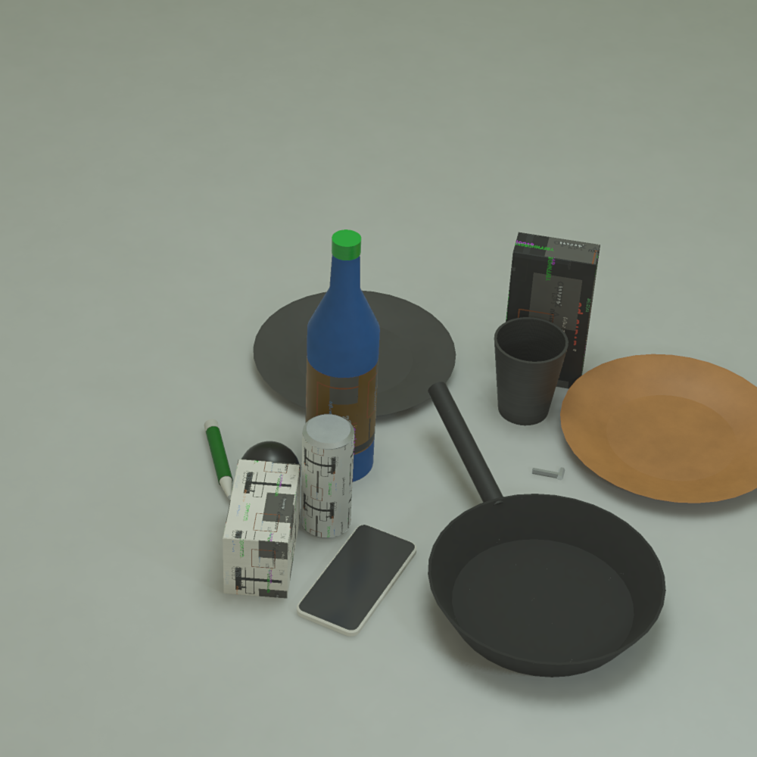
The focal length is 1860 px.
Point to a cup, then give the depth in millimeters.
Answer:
(528, 368), 2054 millimeters

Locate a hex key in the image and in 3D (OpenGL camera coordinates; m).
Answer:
(549, 473), at (0.189, -0.105, -2.052)

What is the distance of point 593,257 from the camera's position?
6.787 ft

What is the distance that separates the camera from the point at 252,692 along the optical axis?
180.1cm

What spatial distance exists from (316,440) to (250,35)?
3.535ft

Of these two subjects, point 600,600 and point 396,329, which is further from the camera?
point 396,329

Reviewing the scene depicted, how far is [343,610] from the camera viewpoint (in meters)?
1.878

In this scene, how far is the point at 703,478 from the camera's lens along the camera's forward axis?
205.7 cm

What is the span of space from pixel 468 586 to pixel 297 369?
1.286ft

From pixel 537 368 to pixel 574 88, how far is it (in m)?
0.778

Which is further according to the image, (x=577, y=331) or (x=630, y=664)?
(x=577, y=331)

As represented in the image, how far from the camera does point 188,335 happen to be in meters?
2.225

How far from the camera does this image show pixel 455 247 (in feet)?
7.831

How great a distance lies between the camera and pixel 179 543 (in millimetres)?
1954

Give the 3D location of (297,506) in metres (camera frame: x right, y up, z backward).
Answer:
(-0.084, -0.133, -1.948)

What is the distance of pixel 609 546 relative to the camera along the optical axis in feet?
6.392

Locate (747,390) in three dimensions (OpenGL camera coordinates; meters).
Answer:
(0.427, -0.014, -2.156)

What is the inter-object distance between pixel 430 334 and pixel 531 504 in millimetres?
333

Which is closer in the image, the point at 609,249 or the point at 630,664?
the point at 630,664
